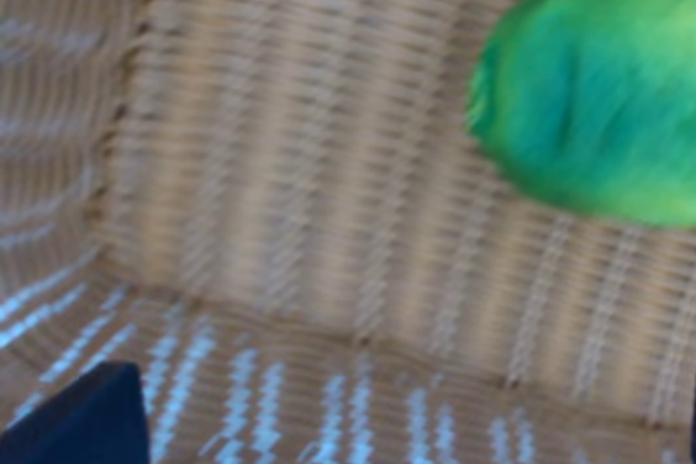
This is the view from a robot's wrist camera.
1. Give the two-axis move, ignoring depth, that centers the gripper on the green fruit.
4.8 cm to the right; 3.2 cm up
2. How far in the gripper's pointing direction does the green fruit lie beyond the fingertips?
6.2 cm
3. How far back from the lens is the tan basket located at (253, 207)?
21.4 cm
